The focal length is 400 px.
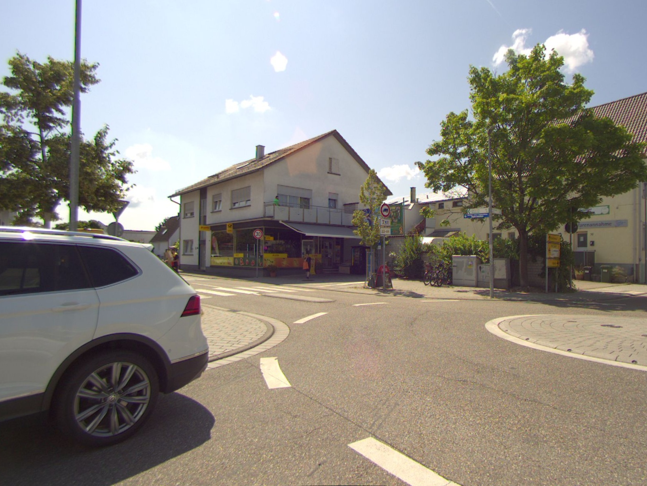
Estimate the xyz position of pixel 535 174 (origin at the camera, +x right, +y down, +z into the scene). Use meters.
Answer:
(9.03, -2.78, 16.42)

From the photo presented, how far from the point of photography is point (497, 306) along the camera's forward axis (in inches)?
440

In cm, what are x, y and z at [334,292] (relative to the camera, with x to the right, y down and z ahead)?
(43, 183, 1536)

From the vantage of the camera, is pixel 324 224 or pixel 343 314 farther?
pixel 324 224

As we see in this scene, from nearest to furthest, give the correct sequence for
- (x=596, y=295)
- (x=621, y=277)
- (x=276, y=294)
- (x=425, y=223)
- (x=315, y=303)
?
(x=315, y=303)
(x=276, y=294)
(x=596, y=295)
(x=621, y=277)
(x=425, y=223)

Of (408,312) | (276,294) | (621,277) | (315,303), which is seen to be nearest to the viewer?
(408,312)

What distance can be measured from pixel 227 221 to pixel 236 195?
1.91m

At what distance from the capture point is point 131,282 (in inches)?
139

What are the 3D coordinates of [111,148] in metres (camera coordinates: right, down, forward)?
(-3.83, -1.65, 7.48)

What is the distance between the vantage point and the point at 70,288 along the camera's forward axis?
318cm

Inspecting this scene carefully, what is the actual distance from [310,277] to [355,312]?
1330 centimetres

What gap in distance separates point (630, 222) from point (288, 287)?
23325mm

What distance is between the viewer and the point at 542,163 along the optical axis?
1757 cm

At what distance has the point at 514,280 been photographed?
63.4 ft

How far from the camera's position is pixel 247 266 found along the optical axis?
27791 mm

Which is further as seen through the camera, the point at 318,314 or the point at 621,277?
the point at 621,277

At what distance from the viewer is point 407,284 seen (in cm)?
1914

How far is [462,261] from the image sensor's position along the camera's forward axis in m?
20.0

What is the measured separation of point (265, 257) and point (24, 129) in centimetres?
1883

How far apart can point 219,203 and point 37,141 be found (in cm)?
2343

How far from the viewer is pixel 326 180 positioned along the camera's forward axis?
97.5 feet

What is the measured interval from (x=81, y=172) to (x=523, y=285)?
16.8 m

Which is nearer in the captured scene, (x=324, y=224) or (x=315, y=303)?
(x=315, y=303)
